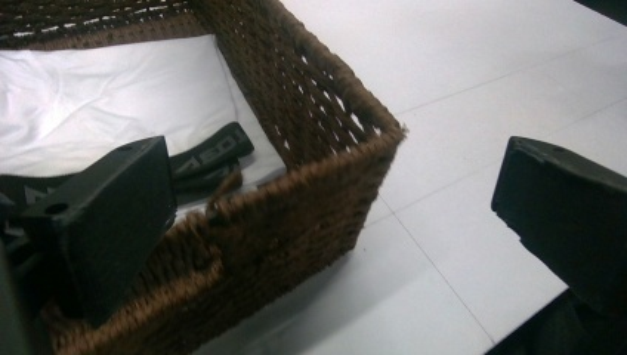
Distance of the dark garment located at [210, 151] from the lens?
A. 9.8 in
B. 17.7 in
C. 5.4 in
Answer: A
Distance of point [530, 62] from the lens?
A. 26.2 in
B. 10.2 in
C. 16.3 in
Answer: C
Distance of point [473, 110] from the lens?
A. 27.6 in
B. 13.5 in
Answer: B
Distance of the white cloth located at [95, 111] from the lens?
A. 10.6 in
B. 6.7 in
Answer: A
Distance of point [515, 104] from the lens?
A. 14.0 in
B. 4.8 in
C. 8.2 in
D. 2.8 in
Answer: A
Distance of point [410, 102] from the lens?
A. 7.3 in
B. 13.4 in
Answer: B
